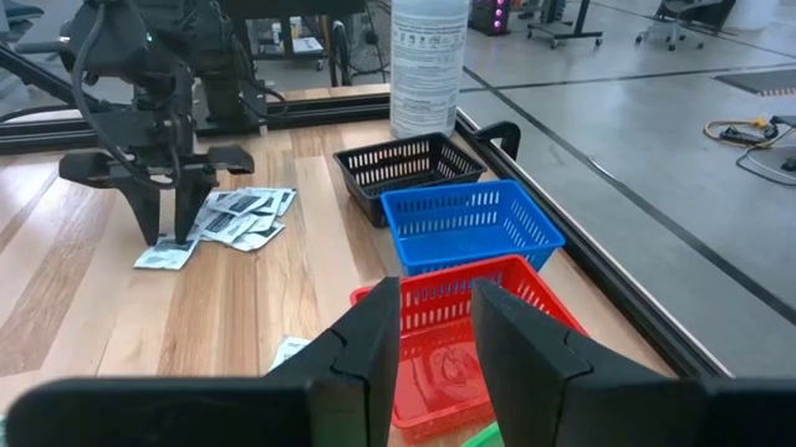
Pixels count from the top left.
Query: How big is the sideways gap from the hand to the red basket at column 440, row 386, and which way? A rough figure will do. Spell it out.
Result: right: two centimetres
Query: vertical offset, wrist-cam image, gripper line to the red basket
A rough figure will do. Spell it out.
Result: down: seventeen centimetres
Query: Tell me how much farther the gripper must advance to line up with the red basket. A rough figure will do. Spell it out.
Result: fifteen centimetres
